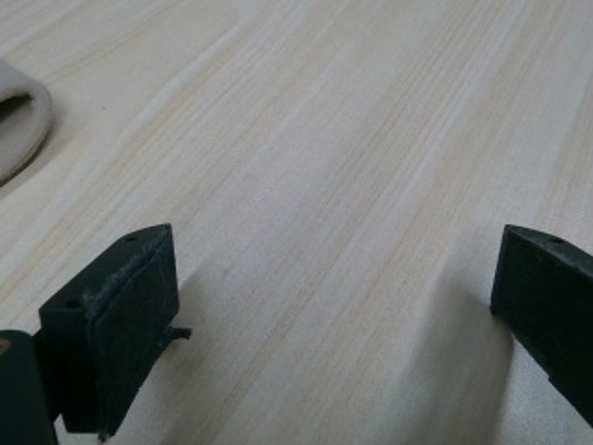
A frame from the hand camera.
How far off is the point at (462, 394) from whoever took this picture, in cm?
9.4 cm
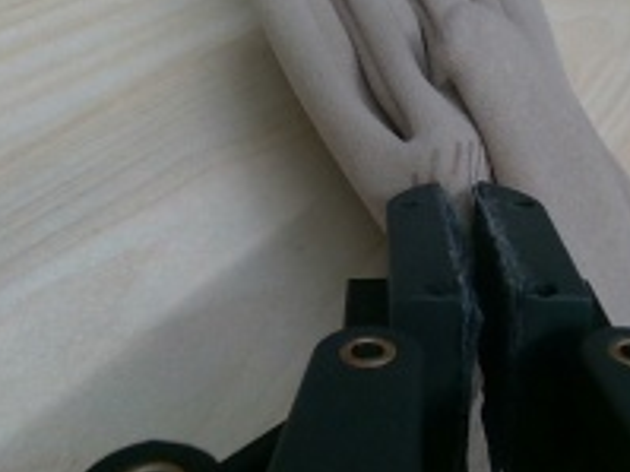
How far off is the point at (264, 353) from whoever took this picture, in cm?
12.9 cm
